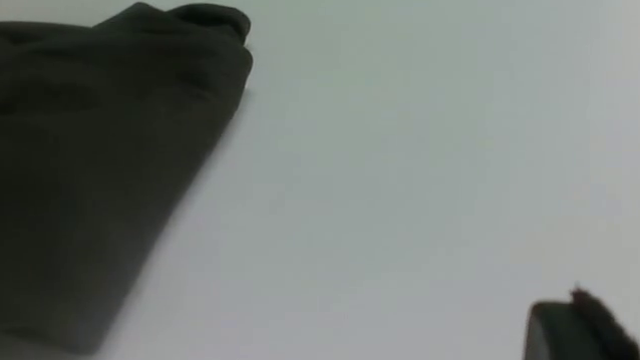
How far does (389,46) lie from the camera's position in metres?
0.506

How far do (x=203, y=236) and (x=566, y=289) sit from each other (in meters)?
0.147

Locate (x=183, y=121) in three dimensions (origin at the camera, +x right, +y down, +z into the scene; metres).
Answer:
(-0.064, -0.027, 0.427)

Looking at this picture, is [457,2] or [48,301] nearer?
[48,301]

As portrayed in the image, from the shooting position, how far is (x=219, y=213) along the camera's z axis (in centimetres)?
39.3

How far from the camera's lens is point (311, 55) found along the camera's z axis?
50.3 cm

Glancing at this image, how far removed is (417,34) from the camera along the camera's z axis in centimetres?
51.5

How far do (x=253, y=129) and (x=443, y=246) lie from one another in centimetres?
12.5

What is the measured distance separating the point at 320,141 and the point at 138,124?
0.280 ft

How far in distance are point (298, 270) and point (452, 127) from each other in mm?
121

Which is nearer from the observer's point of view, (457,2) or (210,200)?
(210,200)

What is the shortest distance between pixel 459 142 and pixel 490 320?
11.3cm

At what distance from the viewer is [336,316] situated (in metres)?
0.340

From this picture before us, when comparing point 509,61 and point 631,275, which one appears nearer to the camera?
point 631,275

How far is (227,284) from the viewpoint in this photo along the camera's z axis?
0.357 metres

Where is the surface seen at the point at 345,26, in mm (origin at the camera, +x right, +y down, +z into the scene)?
(15, -90, 530)

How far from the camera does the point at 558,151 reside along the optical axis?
0.413 meters

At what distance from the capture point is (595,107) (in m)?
0.440

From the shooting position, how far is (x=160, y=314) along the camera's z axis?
13.64 inches

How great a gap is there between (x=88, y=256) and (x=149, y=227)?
30 mm

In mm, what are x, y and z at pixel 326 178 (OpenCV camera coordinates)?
(3, 0, 409)
